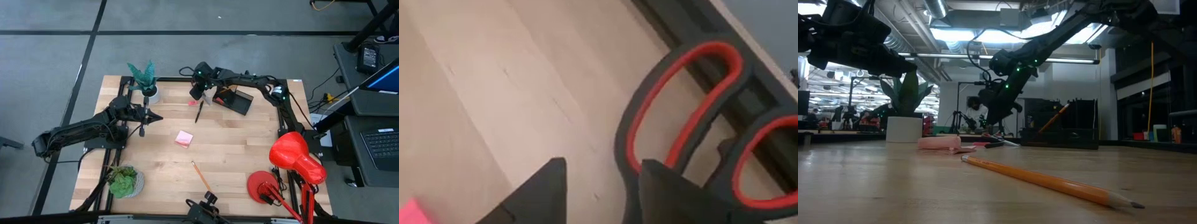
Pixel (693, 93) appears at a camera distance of 0.180 m.
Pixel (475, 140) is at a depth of 0.171 m.
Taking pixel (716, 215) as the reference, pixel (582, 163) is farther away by 0.094 m.
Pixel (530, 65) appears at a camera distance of 0.182 m.
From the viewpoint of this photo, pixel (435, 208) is 0.161 m away.
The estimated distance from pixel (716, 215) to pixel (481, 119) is 0.127 m.
